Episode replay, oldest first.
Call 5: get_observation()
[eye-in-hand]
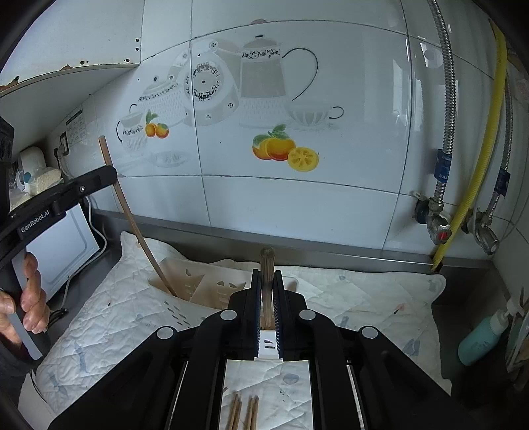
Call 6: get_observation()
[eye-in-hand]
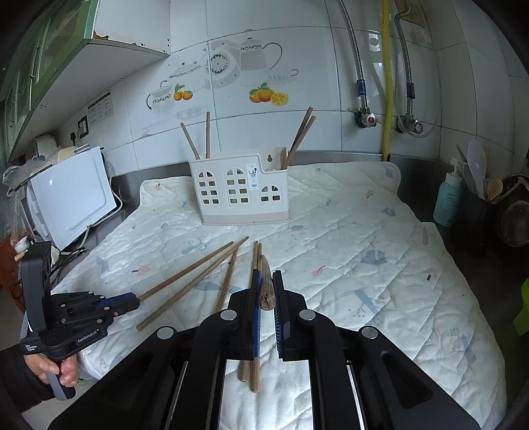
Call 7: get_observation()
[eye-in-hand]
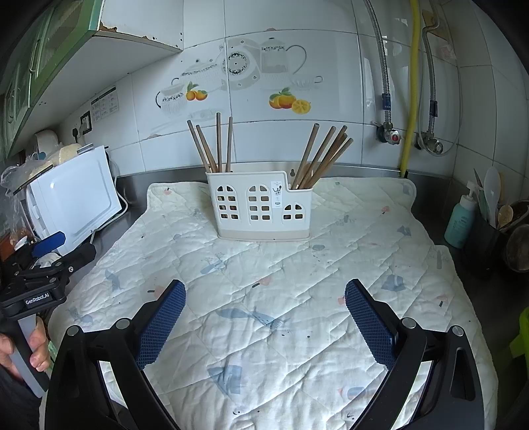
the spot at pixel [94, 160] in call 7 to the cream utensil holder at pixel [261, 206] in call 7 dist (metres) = 0.551
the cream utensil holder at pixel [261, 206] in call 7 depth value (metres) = 0.372
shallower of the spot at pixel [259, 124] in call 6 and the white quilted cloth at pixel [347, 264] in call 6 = white quilted cloth at pixel [347, 264] in call 6
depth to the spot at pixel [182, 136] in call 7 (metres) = 0.511
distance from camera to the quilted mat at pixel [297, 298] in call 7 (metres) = 0.280
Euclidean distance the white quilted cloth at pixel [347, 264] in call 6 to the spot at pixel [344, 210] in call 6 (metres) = 0.187
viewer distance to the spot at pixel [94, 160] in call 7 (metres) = 0.443
